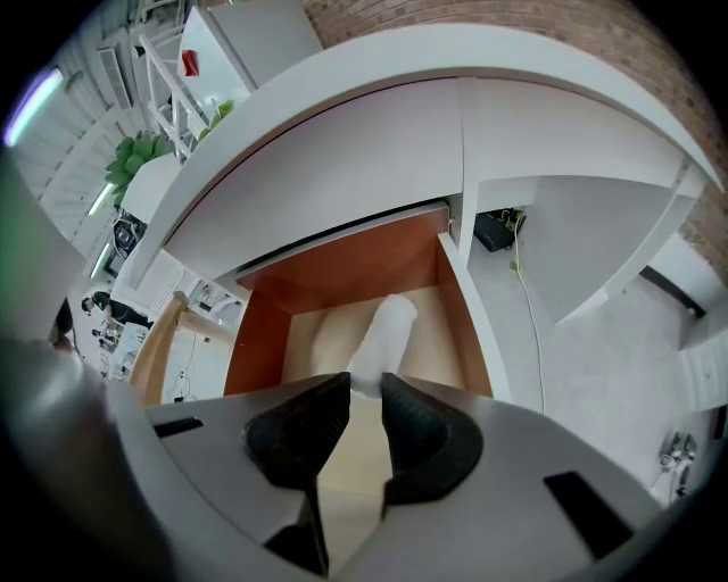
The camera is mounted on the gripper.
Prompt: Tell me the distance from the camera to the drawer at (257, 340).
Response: Roughly 23.0 cm.

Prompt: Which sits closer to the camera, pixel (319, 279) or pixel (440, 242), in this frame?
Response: Pixel (440, 242).

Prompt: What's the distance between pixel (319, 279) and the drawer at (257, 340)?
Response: Roughly 13.6 cm.

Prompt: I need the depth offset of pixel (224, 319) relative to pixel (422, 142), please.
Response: Roughly 112.7 cm.

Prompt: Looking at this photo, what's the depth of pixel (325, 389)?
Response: Roughly 8.2 cm.

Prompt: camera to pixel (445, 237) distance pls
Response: Roughly 16.8 cm.

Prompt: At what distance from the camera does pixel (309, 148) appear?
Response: Roughly 8.4 cm.

